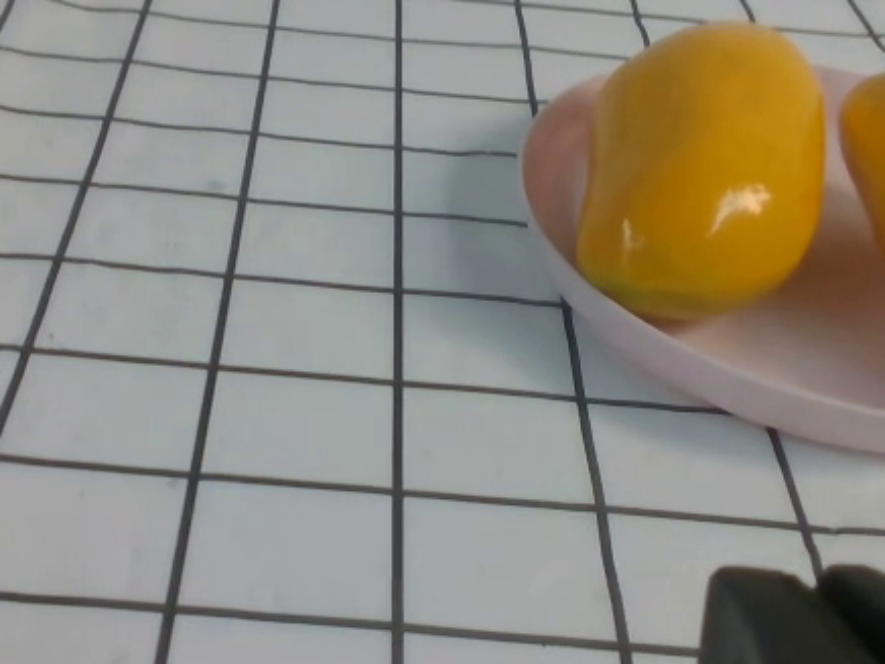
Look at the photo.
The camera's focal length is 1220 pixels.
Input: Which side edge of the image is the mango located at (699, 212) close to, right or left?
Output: Right.
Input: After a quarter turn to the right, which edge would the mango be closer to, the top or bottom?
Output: Bottom.
